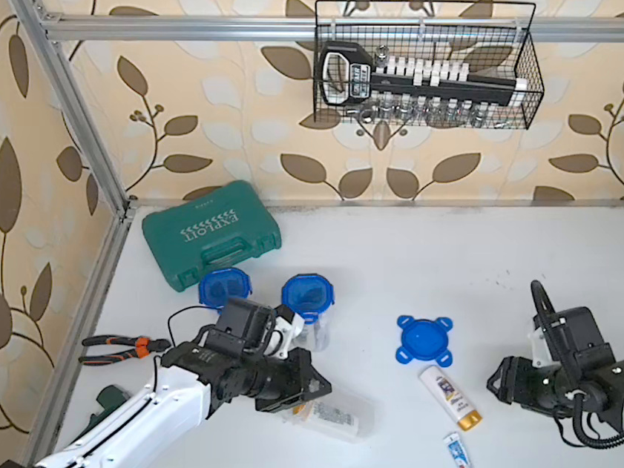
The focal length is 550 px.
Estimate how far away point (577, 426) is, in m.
0.59
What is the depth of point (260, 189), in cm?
124.8
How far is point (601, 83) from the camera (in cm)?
103.9
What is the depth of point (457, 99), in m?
0.88
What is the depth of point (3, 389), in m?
0.88
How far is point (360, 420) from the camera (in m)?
0.90
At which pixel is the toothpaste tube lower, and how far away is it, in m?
(458, 452), 0.873 m
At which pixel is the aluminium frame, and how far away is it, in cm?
(52, 32), 94.4 cm
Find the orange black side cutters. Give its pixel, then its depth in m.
(140, 346), 0.994 m
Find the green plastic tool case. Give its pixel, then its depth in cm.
(225, 229), 112.5 cm
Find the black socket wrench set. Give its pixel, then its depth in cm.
(377, 80), 85.8 cm
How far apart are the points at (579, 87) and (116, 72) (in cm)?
88.1
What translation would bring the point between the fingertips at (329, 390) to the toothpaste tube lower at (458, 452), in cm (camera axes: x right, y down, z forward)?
20.5, 11.0, 4.8
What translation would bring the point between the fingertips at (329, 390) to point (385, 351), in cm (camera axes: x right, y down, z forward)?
9.7, -3.1, 16.6
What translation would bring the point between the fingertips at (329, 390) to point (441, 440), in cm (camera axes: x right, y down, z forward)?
18.2, 9.8, 6.6
